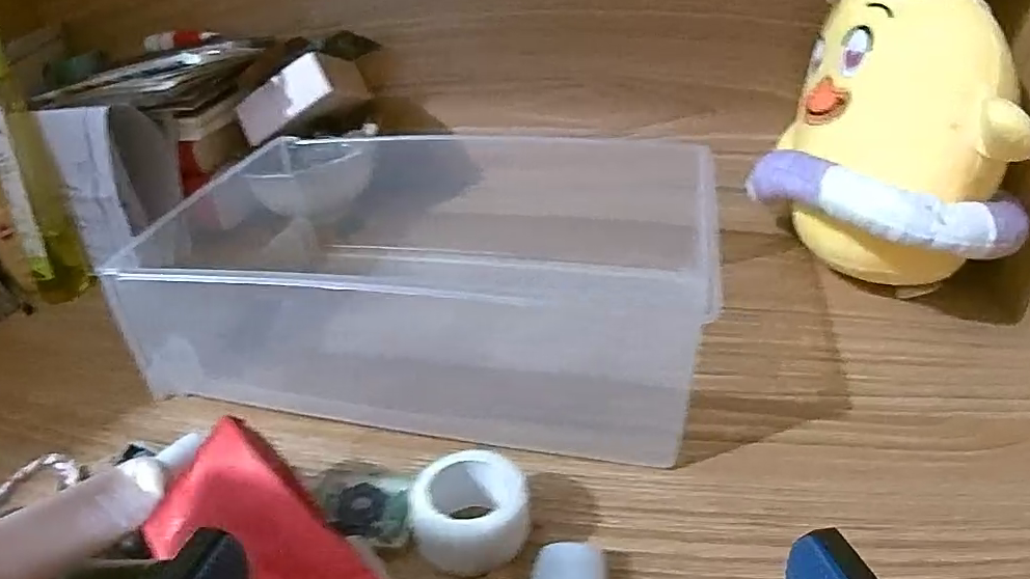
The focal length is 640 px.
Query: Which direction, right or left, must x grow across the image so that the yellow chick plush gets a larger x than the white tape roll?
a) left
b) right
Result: b) right
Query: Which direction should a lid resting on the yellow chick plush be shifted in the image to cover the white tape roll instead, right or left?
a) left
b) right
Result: a) left
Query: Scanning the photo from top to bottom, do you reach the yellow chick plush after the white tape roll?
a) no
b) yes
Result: a) no
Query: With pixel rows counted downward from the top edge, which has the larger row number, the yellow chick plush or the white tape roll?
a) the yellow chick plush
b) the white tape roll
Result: b) the white tape roll
